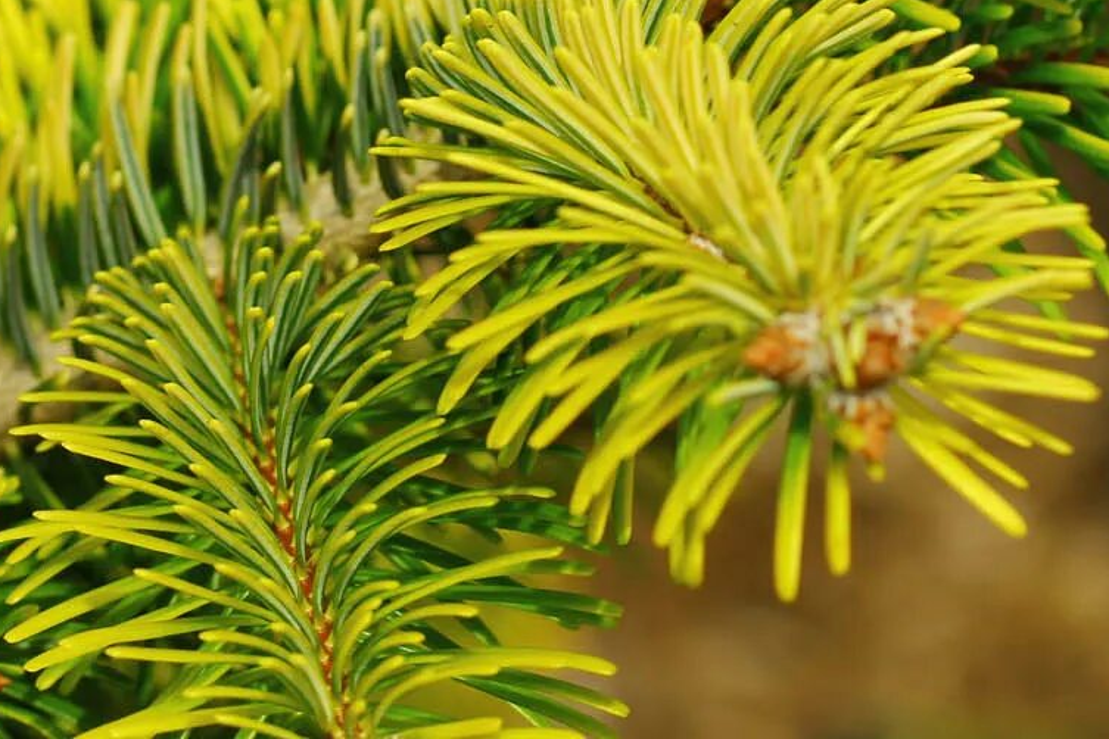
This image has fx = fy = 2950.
What's the distance from my viewpoint to the fir sprig at x=729, y=242 (centimeters)? Answer in JSON.
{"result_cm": 25.5}
